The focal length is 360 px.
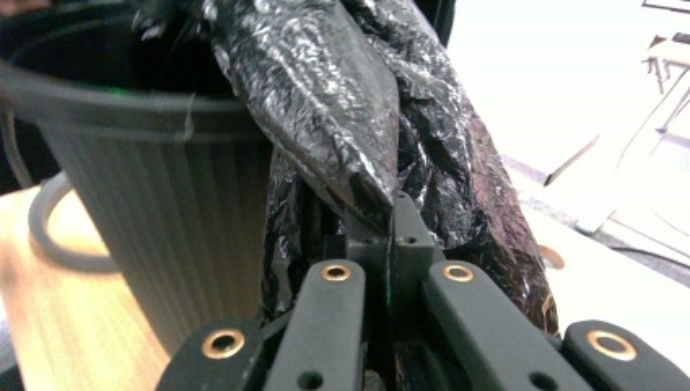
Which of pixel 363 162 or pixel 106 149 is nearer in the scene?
pixel 363 162

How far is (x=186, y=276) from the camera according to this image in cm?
19.7

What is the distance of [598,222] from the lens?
5.021 ft

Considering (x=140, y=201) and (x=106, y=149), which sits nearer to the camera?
(x=106, y=149)

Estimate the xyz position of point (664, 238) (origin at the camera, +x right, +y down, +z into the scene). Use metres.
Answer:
(1.393, 0.190, 1.526)

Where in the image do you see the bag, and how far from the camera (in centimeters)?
(326,90), 9.4 centimeters

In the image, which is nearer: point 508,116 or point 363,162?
point 363,162

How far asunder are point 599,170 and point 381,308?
7.717ft

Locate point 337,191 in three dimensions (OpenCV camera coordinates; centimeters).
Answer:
(-0.2, -0.1, 8.9)

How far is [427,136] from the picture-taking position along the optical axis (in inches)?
5.05

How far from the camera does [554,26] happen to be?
167.6cm

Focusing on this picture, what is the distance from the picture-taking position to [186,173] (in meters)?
0.148

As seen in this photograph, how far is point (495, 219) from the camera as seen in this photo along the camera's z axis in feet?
0.390

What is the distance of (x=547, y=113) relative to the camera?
194.4 cm

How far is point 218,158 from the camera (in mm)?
144

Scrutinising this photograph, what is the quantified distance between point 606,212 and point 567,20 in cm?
90.7

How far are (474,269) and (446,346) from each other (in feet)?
0.053

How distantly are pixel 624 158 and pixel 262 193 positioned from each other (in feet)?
7.082

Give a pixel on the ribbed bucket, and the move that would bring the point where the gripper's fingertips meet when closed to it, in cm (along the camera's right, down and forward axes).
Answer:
(122,178), offset (-10.5, -1.4, 4.1)
